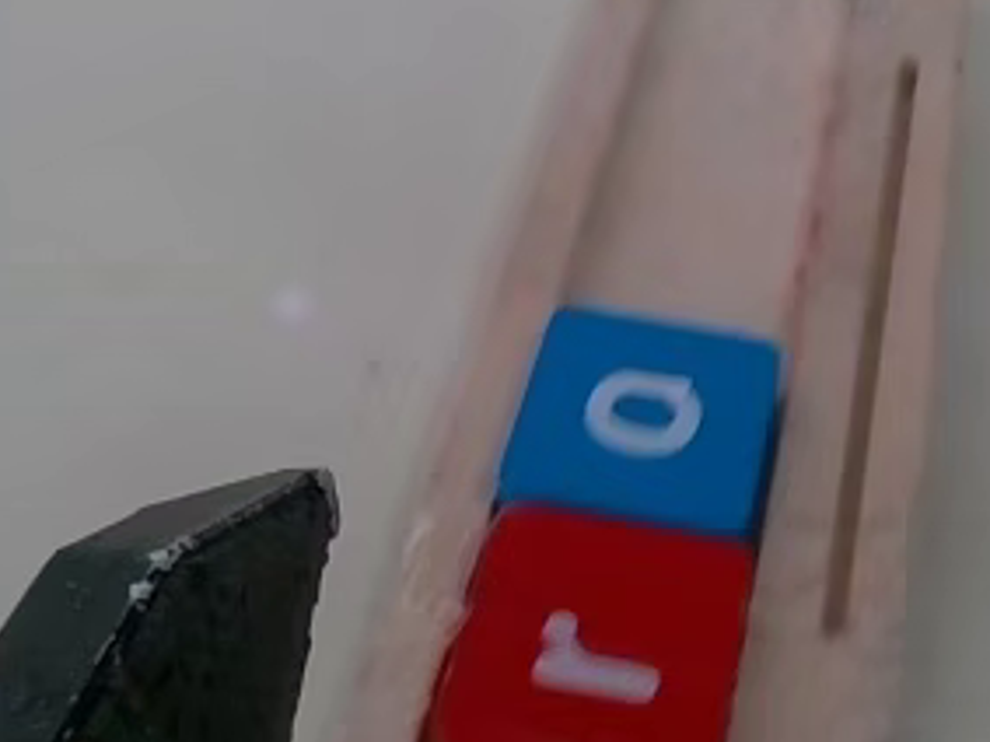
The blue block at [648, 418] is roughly 0.030 metres across.
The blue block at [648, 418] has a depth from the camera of 0.163 metres.
